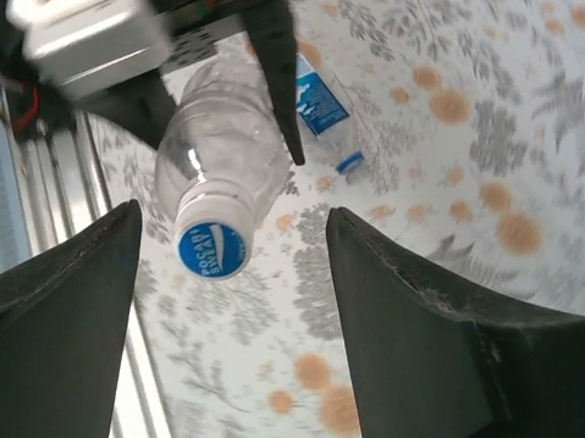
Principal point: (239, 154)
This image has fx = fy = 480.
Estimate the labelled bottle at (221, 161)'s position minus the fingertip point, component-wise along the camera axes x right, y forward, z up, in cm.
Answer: (-0.6, 5.1, 1.6)
